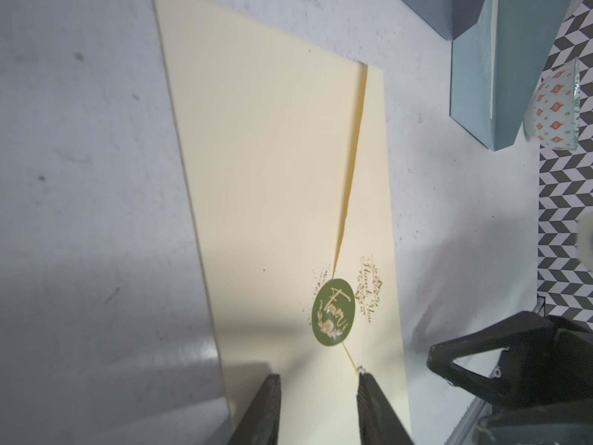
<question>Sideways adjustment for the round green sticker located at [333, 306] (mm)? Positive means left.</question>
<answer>-13</answer>
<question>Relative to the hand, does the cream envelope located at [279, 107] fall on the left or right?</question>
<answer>left</answer>
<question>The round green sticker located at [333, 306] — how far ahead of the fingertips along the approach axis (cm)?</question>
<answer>3.3</answer>
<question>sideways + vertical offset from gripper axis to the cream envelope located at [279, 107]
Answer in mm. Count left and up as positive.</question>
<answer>[11, 87]</answer>
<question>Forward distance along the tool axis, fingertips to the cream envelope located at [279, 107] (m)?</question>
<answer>0.048</answer>
